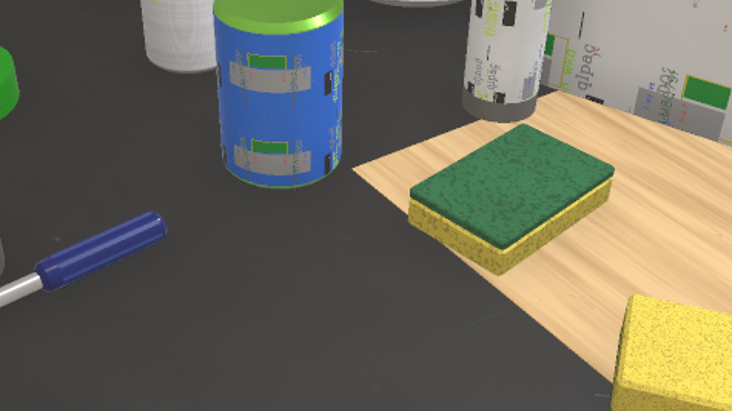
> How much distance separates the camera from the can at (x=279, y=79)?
The camera is separated from the can at (x=279, y=79) by 553 mm.
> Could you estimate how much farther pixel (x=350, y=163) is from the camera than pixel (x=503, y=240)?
The difference in camera distance, pixel (x=350, y=163) minus pixel (x=503, y=240), is 98 mm.
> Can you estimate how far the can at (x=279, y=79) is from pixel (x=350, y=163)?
Pixel (x=350, y=163) and the can at (x=279, y=79) are 94 mm apart.
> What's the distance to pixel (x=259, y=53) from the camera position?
Pixel (x=259, y=53) appears at a camera distance of 544 mm.
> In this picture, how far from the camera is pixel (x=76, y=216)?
In camera coordinates, pixel (x=76, y=216) has a depth of 575 mm.
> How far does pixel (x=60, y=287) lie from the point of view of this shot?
Looking through the camera, pixel (x=60, y=287) is about 519 mm away.
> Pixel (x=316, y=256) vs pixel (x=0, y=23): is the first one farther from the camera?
No.
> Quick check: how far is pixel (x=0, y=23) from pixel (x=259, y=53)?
The vector from pixel (x=0, y=23) to pixel (x=259, y=53) has a length of 325 mm.
